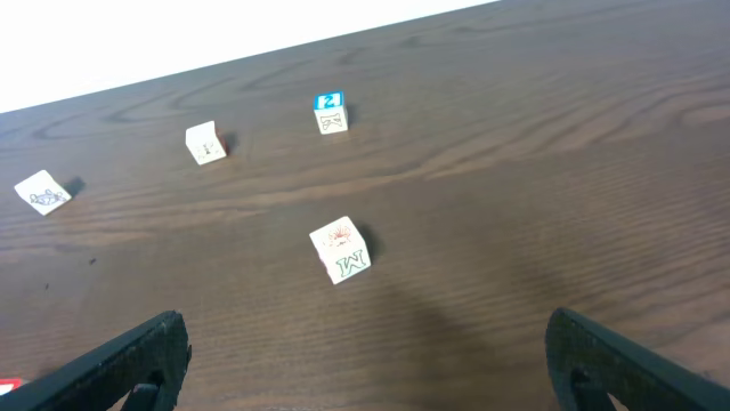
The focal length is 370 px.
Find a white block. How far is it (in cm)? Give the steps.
Pixel: (43, 194)
Edges: (30, 204), (54, 181)
Size in the image = √((54 - 30)² + (204 - 181)²) = 33 px
Actual size ≈ 3.1 cm
Depth = focal length · actual size / size in the image = 370 · 3.1 / 33 = 34.8 cm
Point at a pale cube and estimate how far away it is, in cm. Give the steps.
Pixel: (340, 246)
Edges: (329, 224), (354, 274)
Size in the image = √((354 - 329)² + (274 - 224)²) = 56 px
Actual size ≈ 3.9 cm
Depth = focal length · actual size / size in the image = 370 · 3.9 / 56 = 25.8 cm
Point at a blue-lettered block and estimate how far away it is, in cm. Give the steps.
Pixel: (331, 110)
Edges: (327, 94), (333, 132)
Size in the image = √((333 - 327)² + (132 - 94)²) = 38 px
Actual size ≈ 3.9 cm
Depth = focal length · actual size / size in the image = 370 · 3.9 / 38 = 38.0 cm
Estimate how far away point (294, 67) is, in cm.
50.8
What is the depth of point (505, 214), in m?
0.280
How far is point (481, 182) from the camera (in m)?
0.306
